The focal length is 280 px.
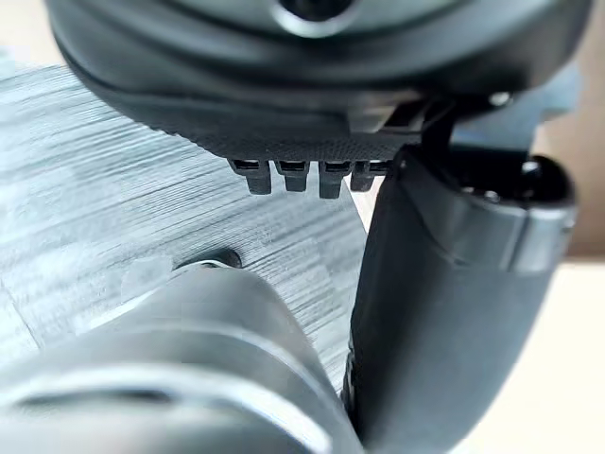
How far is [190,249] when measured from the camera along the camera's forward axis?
51.6 cm

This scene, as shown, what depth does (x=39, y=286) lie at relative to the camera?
1.448 ft

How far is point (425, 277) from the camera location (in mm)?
52

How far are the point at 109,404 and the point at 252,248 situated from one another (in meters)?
0.500

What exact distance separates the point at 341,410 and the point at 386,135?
68 millimetres

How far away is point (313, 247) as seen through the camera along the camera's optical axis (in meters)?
0.599

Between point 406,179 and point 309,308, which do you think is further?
point 309,308

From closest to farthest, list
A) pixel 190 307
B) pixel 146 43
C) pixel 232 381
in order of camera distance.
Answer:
pixel 146 43 < pixel 232 381 < pixel 190 307

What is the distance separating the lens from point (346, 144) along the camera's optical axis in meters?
0.073

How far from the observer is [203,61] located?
44 millimetres

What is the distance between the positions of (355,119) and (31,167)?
1.974 ft

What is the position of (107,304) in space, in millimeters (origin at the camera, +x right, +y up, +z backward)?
(-346, -106, -472)

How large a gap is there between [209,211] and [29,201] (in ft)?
0.869

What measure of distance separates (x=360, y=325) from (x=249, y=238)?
50.6cm

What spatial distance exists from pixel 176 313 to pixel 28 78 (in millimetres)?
601

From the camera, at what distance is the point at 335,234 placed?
61.8 centimetres

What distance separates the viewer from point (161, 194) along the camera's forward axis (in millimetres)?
502

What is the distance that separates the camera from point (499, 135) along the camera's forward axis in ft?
0.162

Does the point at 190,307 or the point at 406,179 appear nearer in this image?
the point at 406,179

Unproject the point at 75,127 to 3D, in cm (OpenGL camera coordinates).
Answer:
(-39.2, 18.4, -46.1)

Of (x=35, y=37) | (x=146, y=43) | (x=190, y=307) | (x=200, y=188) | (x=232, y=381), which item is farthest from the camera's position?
(x=200, y=188)

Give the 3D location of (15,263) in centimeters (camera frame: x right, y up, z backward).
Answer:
(-46.4, -3.6, -43.1)

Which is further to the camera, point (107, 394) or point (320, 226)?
point (320, 226)
